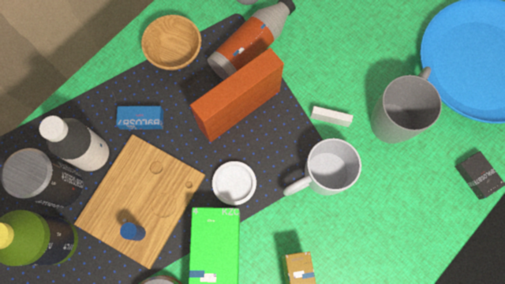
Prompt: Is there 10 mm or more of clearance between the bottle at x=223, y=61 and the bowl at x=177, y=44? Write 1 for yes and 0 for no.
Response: 1

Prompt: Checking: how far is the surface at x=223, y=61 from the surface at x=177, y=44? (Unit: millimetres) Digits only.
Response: 108

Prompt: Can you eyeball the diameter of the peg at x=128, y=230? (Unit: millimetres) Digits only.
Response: 23

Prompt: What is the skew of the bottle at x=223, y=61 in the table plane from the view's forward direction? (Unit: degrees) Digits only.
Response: 43

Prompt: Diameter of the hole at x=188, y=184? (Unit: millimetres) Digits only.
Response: 11

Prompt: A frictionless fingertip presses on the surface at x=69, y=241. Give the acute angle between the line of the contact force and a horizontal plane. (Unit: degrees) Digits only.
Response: 0

